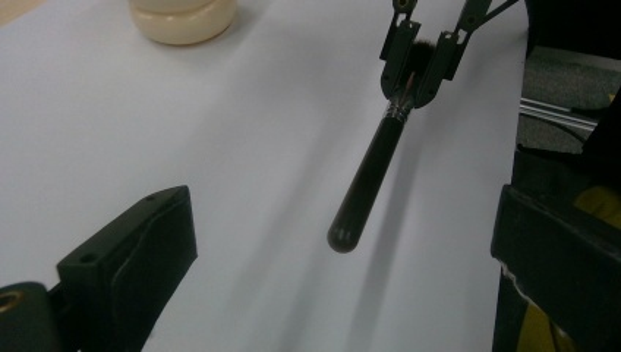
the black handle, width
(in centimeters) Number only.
1.1

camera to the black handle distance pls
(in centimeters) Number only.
12.3

